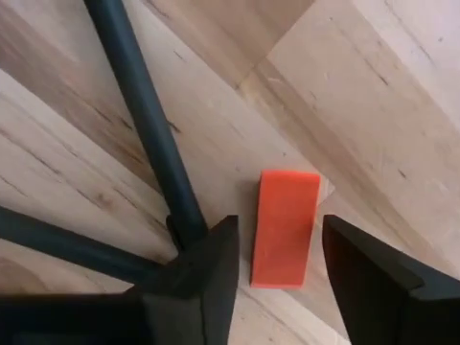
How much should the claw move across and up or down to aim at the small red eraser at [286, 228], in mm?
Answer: left by 0 and down by 1
